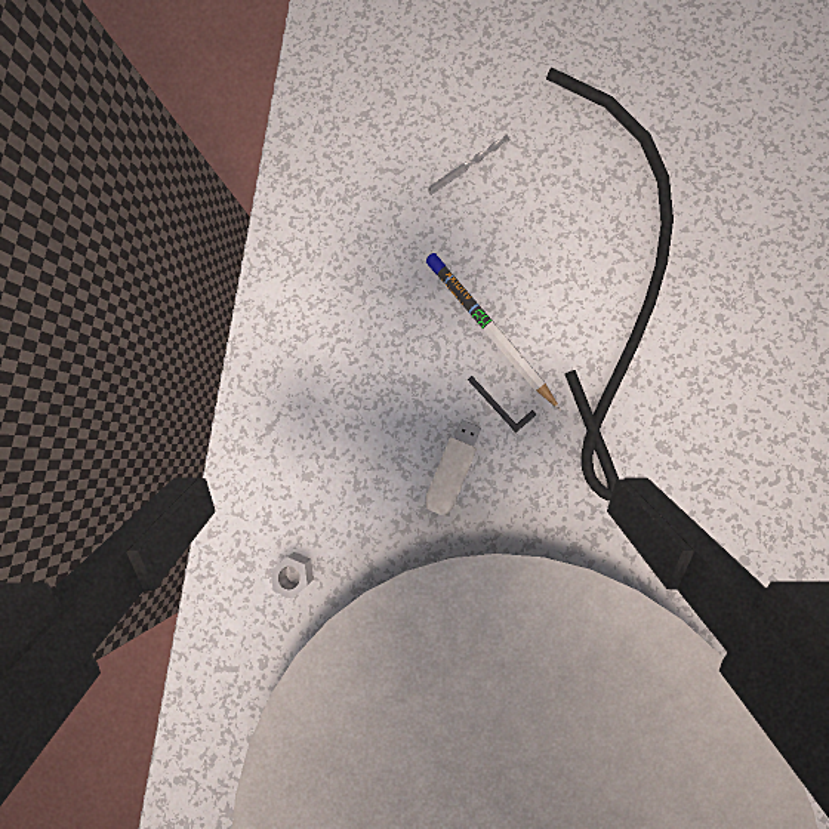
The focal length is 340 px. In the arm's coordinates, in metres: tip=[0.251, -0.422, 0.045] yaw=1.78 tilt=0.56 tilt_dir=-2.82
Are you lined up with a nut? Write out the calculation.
Nut: pixel (284, 582)
Going straight down, the gripper lands at: (426, 474)
Gap right in the image ≈ -0.079 m
Gap up in the image ≈ -0.060 m
Image right, in the arm's axes = (cos(yaw), sin(yaw)) = (cos(1.78), sin(1.78)) = (-0.208, 0.978)
Image up, in the arm's axes = (-sin(yaw), cos(yaw)) = (-0.978, -0.208)
Move = gap right × image right + gap up × image up = -0.079 × (-0.208, 0.978) + (-0.060) × (-0.978, -0.208) = (0.075, -0.065) m
Goal = tip + move = (0.251, -0.422) + (0.075, -0.065) = (0.326, -0.487) m
Length of the move = √(0.075² + (-0.065)²) = 0.099 m
Lined up (within 0.02 m)? 0.099 ≥ 0.02, so no
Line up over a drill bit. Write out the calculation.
Drill bit: pixel (465, 166)
Going straight down, the gripper lands at: (426, 474)
Gap right in the image ≈ 0.027 m
Gap up in the image ≈ 0.194 m
Image right, in the arm's axes = (cos(yaw), sin(yaw)) = (cos(1.78), sin(1.78)) = (-0.208, 0.978)
Image up, in the arm's axes = (-sin(yaw), cos(yaw)) = (-0.978, -0.208)
Move = gap right × image right + gap up × image up = 0.027 × (-0.208, 0.978) + 0.194 × (-0.978, -0.208) = (-0.195, -0.014) m
Goal = tip + move = (0.251, -0.422) + (-0.195, -0.014) = (0.056, -0.436) m
Length of the move = √((-0.195)² + (-0.014)²) = 0.196 m
Lined up to begin with (within 0.02 m)? 0.196 ≥ 0.02, so no
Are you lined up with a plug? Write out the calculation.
Plug: pixel (452, 470)
Going straight down, the gripper lands at: (426, 474)
Gap right in the image ≈ 0.015 m
Gap up in the image ≈ 0.003 m
Image right, in the arm's axes = (cos(yaw), sin(yaw)) = (cos(1.78), sin(1.78)) = (-0.208, 0.978)
Image up, in the arm's axes = (-sin(yaw), cos(yaw)) = (-0.978, -0.208)
Move = gap right × image right + gap up × image up = 0.015 × (-0.208, 0.978) + 0.003 × (-0.978, -0.208) = (-0.006, 0.014) m
Goal = tip + move = (0.251, -0.422) + (-0.006, 0.014) = (0.245, -0.408) m
Length of the move = √((-0.006)² + 0.014²) = 0.015 m
Lined up (within 0.02 m)? 0.015 < 0.02, so yes
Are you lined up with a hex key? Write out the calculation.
Hex key: pixel (499, 409)
Going straight down, the gripper lands at: (426, 474)
Gap right in the image ≈ 0.044 m
Gap up in the image ≈ 0.037 m
Image right, in the arm's axes = (cos(yaw), sin(yaw)) = (cos(1.78), sin(1.78)) = (-0.208, 0.978)
Image up, in the arm's axes = (-sin(yaw), cos(yaw)) = (-0.978, -0.208)
Move = gap right × image right + gap up × image up = 0.044 × (-0.208, 0.978) + 0.037 × (-0.978, -0.208) = (-0.045, 0.035) m
Goal = tip + move = (0.251, -0.422) + (-0.045, 0.035) = (0.206, -0.387) m
Length of the move = √((-0.045)² + 0.035²) = 0.057 m
Lined up (within 0.02 m)? 0.057 ≥ 0.02, so no
